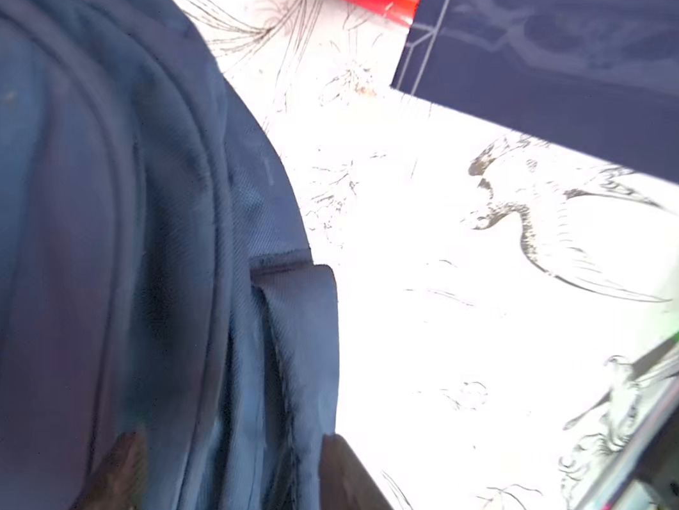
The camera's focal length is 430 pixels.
3D dist the point at 645,220 to the point at 571,434 ... 4.9 in.
far object the point at 357,249 vs the point at 597,131 ... The point at 357,249.
sensor-to-point at 571,434 distance ... 11.8 in.
the point at 645,220 distance to camera ... 12.1 in.
depth reading for the point at 626,112 ... 4.9 in.
the point at 340,132 distance from lens ... 8.5 in.
